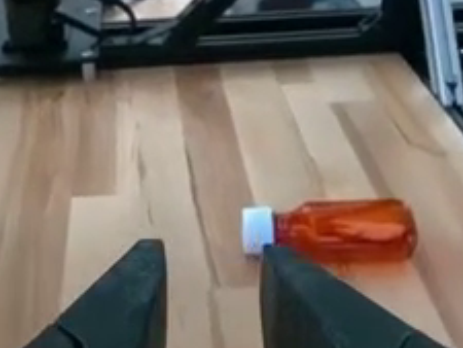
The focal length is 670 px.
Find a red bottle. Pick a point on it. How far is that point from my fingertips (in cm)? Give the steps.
Where the fingertips would meet: at (222, 279), depth: about 11.0 cm
Red bottle: at (336, 229), depth: about 42.4 cm
Forward = object depth - fingertip depth = 42.4 - 11.0 = 31.4 cm
Right of the fingertips: about 10.2 cm
Down from the fingertips: about 2.4 cm
Total distance = sqrt(forward^2 + right^2 + down^2) = sqrt(31.4^2 + 10.2^2 + 2.4^2) = 33.1 cm
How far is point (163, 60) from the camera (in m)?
0.681
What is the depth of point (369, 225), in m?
0.424
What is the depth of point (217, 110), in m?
0.603
